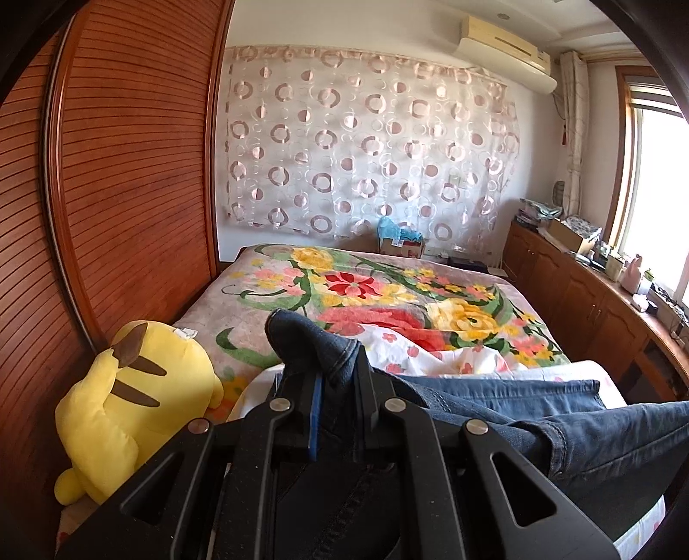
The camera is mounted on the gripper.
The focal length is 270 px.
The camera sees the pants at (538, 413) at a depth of 254 mm.
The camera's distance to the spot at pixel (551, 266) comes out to 1340 mm.
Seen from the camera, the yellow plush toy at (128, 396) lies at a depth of 293 mm.
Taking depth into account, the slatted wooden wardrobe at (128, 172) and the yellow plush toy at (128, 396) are 511 mm apart.
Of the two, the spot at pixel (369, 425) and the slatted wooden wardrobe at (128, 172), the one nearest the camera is the spot at pixel (369, 425).
